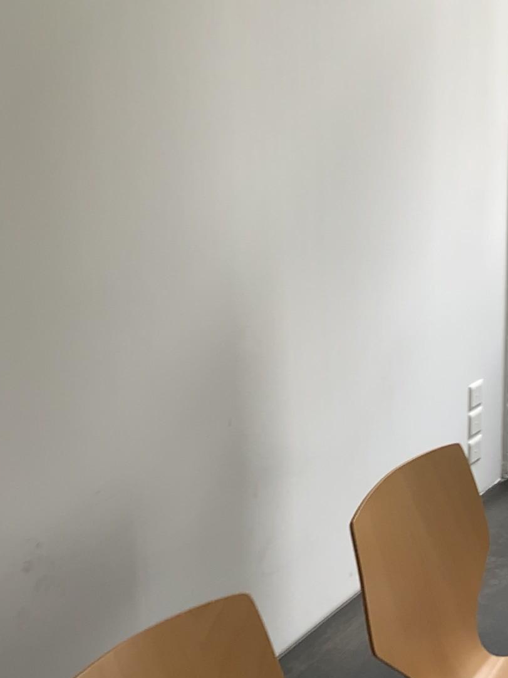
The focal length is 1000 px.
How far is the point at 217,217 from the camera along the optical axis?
7.25ft

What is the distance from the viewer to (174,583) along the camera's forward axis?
231cm

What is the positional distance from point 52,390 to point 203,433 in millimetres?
470

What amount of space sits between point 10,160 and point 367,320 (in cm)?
124

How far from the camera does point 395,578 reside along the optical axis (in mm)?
1705

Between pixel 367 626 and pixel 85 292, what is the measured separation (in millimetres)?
816

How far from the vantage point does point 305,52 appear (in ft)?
7.67

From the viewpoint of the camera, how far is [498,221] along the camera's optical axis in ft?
10.6

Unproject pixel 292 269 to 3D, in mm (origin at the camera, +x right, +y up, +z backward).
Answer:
(94, 173, -2451)

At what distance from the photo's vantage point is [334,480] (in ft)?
9.03

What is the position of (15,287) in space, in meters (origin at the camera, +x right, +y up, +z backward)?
(-0.43, 0.09, -1.82)

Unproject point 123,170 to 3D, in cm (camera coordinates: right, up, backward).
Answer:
(-26, 33, -197)

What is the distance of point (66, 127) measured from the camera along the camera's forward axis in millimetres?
1850

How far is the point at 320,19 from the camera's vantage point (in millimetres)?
2353

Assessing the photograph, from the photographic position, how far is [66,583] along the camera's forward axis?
2.05m
